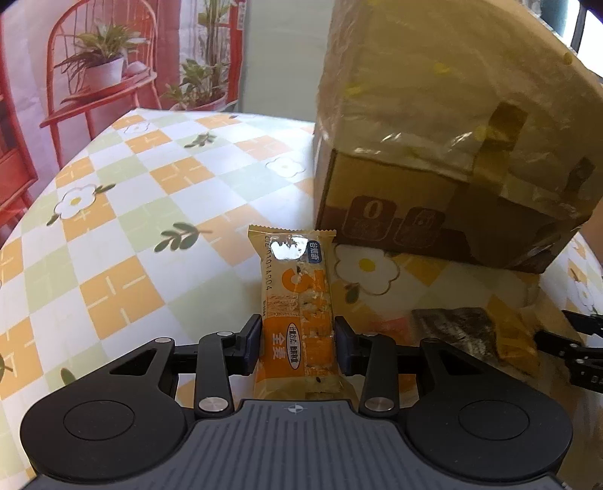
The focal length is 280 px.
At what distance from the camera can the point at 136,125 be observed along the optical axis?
0.343 m

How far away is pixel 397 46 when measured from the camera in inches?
4.38

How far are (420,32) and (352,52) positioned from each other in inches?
1.59

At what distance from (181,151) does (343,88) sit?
0.234m

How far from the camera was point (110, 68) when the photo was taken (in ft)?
1.852

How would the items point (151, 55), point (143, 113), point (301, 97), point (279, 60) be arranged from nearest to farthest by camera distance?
1. point (143, 113)
2. point (151, 55)
3. point (279, 60)
4. point (301, 97)

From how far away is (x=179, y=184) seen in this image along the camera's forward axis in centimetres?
25.9

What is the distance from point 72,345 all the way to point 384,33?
26.9 cm

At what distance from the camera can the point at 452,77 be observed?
119 millimetres

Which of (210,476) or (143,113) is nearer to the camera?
(210,476)

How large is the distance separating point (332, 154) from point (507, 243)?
6.86 inches

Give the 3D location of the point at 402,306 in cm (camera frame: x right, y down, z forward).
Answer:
(7.8, 3.8, 20.1)

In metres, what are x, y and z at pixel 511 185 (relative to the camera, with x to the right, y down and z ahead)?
(0.157, -0.052, 0.160)

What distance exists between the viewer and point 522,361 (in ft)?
0.532

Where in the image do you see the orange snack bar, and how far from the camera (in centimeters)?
[296, 317], 14.1 centimeters

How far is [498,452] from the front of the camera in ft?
0.120

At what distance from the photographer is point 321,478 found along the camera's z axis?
39 millimetres

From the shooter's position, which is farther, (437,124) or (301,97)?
(301,97)
